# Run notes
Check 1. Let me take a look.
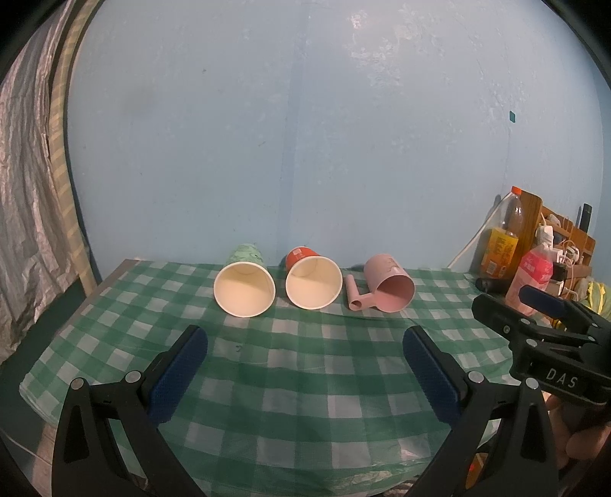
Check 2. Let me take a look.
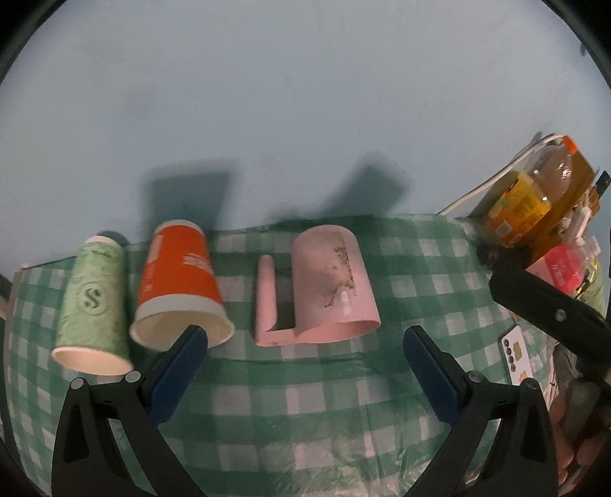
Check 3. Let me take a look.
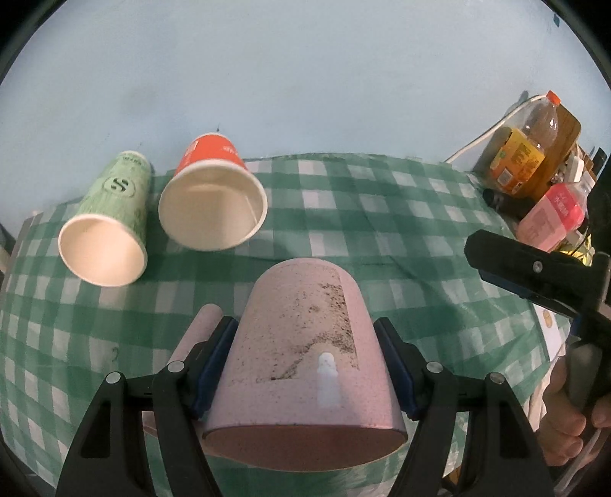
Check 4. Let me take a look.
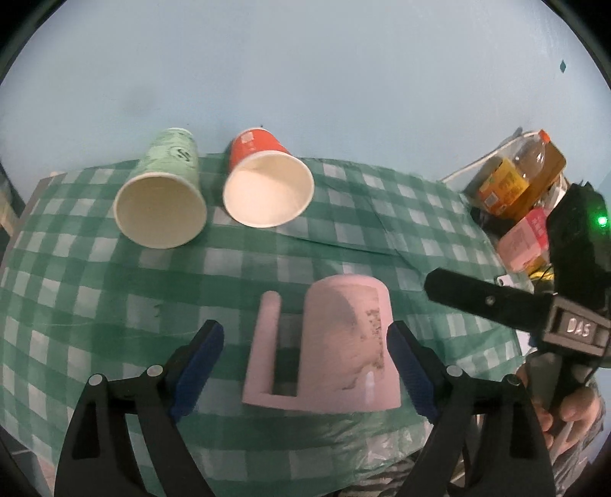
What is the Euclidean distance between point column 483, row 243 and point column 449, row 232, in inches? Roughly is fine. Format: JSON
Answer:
{"estimate_in": 4}
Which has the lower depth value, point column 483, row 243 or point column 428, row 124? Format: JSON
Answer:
{"estimate": "point column 428, row 124"}
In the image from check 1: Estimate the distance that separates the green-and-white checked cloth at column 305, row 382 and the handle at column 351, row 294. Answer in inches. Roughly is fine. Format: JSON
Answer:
{"estimate_in": 7}
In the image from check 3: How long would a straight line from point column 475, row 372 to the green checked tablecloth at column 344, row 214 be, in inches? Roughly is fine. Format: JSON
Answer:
{"estimate_in": 9}
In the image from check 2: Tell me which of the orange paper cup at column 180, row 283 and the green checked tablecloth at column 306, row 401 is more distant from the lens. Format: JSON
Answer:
{"estimate": "green checked tablecloth"}
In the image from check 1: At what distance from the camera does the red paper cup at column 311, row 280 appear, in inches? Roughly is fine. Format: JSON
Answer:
{"estimate_in": 16}
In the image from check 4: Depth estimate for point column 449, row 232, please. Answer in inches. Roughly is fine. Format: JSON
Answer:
{"estimate_in": 14}
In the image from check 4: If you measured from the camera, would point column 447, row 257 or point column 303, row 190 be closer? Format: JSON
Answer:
{"estimate": "point column 303, row 190"}
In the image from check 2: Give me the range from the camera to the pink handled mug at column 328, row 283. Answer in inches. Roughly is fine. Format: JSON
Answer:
{"estimate_in": 7}
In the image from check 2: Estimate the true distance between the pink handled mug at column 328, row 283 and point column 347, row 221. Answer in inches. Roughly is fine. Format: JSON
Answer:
{"estimate_in": 6}
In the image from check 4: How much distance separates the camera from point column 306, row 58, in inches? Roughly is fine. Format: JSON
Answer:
{"estimate_in": 8}
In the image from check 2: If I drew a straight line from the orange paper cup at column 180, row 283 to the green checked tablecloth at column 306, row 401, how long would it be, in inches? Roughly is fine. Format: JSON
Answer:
{"estimate_in": 6}
